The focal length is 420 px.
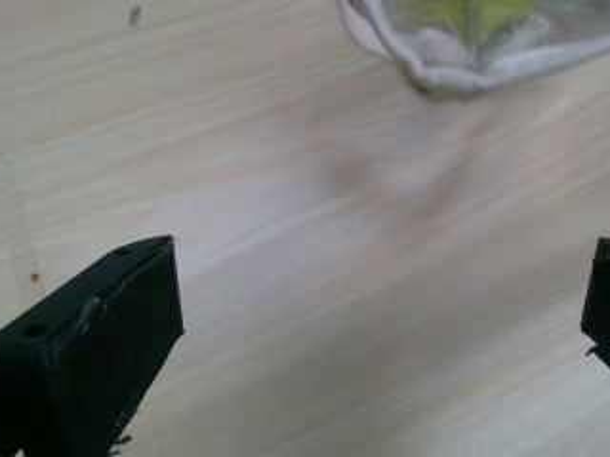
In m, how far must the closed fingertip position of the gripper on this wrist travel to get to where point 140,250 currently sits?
0.059

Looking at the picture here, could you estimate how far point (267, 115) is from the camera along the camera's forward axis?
0.212m

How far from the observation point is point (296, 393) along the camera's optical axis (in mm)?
162

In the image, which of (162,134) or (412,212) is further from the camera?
(162,134)

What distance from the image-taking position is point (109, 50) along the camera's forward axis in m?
0.234

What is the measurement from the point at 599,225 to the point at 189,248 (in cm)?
18.6

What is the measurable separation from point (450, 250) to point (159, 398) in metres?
0.134

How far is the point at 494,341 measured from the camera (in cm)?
16.3

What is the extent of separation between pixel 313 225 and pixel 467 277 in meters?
0.072

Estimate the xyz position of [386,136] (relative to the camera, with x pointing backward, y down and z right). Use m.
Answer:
(-0.203, -0.046, 0.040)

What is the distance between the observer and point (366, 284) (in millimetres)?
176

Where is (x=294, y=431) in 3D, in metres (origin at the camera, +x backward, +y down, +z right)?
(-0.157, 0.077, -0.004)

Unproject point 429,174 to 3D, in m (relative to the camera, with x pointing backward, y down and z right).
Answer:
(-0.193, -0.026, 0.060)

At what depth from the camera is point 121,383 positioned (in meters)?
0.075

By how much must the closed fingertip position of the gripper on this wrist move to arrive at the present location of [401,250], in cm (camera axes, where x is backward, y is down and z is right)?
(-6.8, 0.2, 2.3)

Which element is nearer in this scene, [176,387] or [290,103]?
[176,387]

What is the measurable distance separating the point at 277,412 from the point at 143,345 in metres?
0.094

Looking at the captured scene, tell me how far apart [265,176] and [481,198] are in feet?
0.334

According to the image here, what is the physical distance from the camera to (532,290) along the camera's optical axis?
0.557 ft

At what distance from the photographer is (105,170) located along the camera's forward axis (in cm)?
20.5

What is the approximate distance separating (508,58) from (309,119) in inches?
4.82

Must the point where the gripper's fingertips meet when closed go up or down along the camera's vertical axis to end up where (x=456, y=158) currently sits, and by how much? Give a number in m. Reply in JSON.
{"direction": "up", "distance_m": 0.041}

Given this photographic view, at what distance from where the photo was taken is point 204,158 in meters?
0.204

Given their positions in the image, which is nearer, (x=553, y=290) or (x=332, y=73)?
(x=553, y=290)

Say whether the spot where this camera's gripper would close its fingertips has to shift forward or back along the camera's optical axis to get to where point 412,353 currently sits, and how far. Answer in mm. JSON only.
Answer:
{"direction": "forward", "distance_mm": 52}
